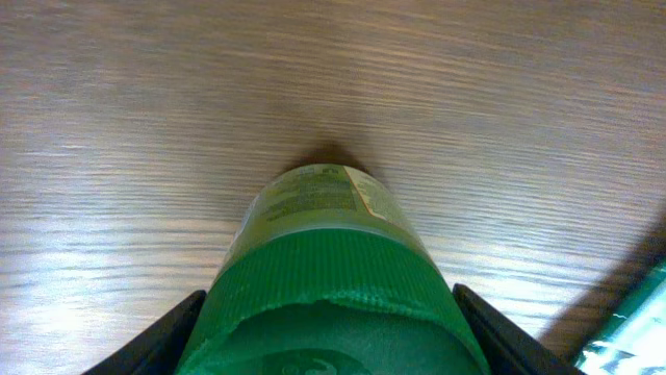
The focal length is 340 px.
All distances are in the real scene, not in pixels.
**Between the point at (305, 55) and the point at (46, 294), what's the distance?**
Approximately 15.3 cm

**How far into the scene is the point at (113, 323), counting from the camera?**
Approximately 15.5 cm

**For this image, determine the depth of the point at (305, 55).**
Approximately 12.5 cm

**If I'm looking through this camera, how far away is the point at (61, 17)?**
Approximately 11.6 cm

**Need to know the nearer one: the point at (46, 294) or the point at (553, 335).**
The point at (46, 294)

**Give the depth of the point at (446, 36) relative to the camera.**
Approximately 12.6 cm

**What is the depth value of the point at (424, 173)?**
Approximately 14.2 cm

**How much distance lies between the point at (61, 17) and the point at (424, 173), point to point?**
Approximately 14.5 cm

